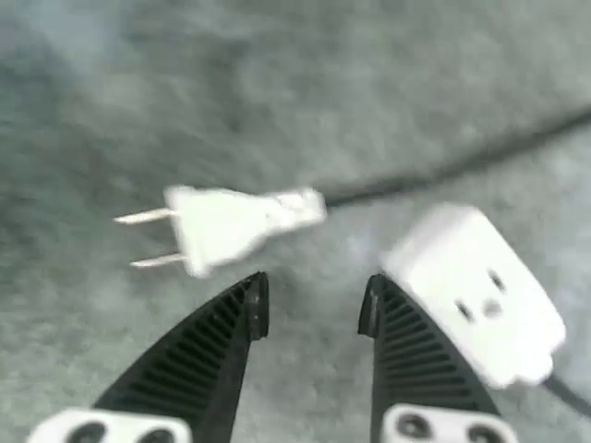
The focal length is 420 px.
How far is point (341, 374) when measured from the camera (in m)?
0.141

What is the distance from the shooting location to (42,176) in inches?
4.45

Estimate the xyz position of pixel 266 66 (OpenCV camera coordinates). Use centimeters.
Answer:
(-1.0, -4.1, 11.2)

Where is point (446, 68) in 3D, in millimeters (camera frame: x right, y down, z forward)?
(40, -43, 117)

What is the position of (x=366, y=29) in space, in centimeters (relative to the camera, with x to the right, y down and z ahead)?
(1.7, -5.2, 11.2)

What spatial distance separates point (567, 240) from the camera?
13.6cm

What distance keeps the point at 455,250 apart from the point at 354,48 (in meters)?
0.061

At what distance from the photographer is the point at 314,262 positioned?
0.422 ft

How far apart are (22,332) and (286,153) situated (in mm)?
96

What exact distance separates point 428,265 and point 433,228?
15mm

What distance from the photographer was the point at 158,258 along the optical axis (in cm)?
12.3

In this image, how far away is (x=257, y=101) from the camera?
114mm

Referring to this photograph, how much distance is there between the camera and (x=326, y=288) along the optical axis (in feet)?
0.432

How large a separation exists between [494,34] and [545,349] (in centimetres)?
9.1

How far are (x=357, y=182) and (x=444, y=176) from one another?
0.087ft

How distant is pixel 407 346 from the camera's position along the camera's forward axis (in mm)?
92

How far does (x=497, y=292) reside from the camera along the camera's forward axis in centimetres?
11.5
